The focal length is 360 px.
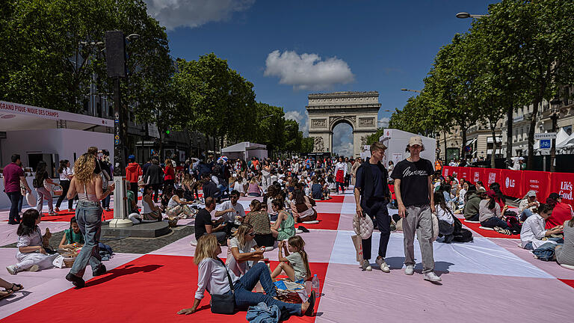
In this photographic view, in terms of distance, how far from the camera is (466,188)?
13594 millimetres

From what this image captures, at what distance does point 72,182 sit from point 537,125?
5046 cm

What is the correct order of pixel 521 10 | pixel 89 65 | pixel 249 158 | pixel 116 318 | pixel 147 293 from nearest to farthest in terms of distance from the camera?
1. pixel 116 318
2. pixel 147 293
3. pixel 521 10
4. pixel 89 65
5. pixel 249 158

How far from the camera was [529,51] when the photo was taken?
56.2ft

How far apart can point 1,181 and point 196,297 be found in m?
13.0

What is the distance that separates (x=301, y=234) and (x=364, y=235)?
347 centimetres

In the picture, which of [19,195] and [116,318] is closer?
[116,318]

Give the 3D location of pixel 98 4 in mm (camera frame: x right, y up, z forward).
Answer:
(-12709, 10545, 24047)

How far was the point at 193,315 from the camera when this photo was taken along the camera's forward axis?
4.06 metres

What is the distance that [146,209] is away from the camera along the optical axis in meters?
9.40

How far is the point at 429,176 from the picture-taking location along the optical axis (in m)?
5.33

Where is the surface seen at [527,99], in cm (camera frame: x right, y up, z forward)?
(1539, 395, 2288)

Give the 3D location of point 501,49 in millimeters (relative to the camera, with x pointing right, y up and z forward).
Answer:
(10709, 5569, 17797)

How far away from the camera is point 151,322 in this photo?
3893 mm

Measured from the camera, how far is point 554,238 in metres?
7.14

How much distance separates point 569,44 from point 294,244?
18356mm

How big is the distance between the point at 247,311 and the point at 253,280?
399mm

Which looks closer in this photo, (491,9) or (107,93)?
(491,9)

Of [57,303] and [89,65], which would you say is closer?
[57,303]

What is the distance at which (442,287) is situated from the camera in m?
5.11

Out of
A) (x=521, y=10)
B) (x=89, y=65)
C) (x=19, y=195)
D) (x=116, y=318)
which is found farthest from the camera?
(x=89, y=65)

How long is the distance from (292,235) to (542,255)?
15.4 ft

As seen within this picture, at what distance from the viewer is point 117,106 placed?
835 centimetres
